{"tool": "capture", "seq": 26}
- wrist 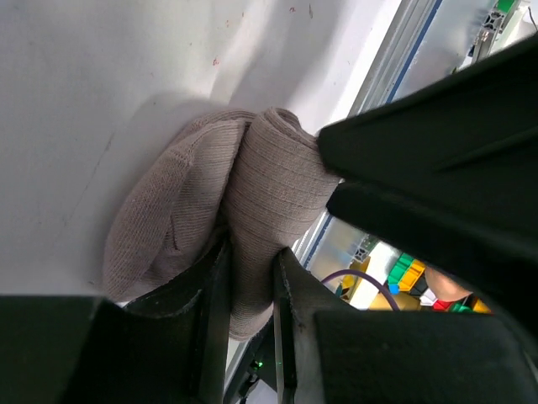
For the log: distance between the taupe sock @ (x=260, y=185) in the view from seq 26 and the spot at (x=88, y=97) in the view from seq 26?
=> 0.059 meters
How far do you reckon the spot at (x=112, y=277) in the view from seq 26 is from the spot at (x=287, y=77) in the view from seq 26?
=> 0.107 meters
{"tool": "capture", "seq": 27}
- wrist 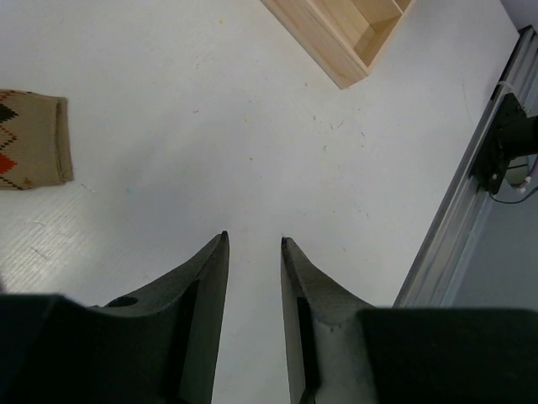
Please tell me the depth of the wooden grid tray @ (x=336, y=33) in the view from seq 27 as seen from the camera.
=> 0.356 meters
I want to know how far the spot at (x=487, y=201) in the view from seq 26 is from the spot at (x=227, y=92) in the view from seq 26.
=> 0.088 meters
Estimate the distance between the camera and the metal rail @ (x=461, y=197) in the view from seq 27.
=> 0.529 meters
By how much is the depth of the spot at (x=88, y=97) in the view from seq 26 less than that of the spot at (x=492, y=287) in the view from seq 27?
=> 0.483 meters
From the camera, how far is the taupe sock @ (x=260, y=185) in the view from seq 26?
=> 0.116 meters
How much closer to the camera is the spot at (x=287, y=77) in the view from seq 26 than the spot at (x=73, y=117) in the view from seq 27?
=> 0.136 meters
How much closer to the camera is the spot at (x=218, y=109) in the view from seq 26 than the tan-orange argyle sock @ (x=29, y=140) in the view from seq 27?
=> 0.140 meters
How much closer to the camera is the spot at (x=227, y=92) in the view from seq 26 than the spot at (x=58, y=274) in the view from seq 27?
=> 0.153 meters
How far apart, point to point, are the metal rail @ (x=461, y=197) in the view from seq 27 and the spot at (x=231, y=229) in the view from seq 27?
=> 0.398 meters
